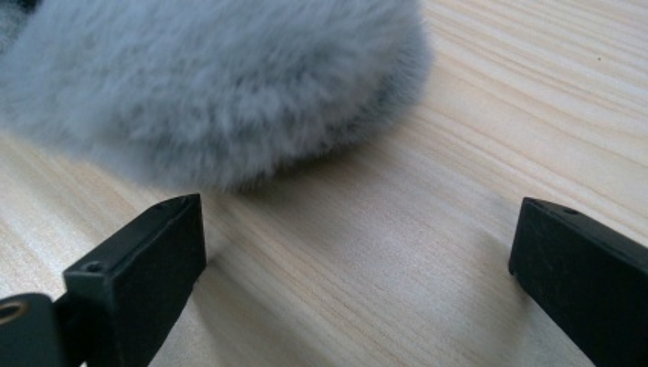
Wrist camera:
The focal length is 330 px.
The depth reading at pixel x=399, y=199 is 11.1 centimeters.
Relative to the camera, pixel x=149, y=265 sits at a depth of 6.2 centimeters.
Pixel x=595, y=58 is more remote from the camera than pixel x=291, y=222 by 3.2 centimeters.
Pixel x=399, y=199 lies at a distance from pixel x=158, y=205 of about 7.2 centimeters.
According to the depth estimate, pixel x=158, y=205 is 7.7 centimeters from the camera.
